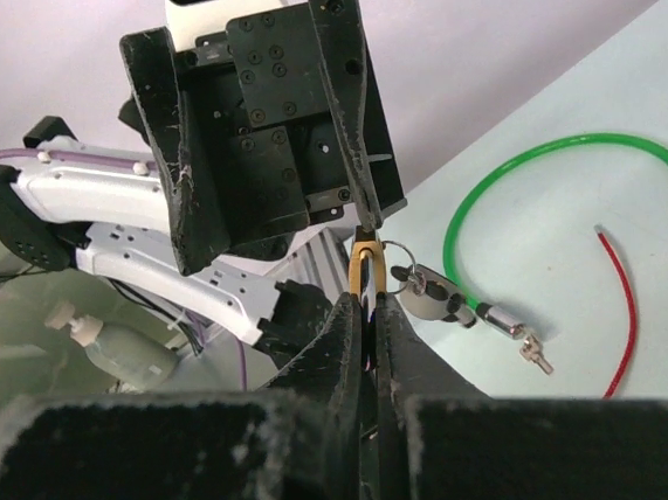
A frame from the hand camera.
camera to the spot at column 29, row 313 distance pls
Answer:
About 83.0 centimeters.
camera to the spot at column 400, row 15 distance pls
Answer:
About 70.9 centimeters.
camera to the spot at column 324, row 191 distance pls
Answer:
About 24.0 centimeters.
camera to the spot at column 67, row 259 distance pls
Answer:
About 49.5 centimeters.
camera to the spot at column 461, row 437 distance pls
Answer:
About 3.2 centimeters.
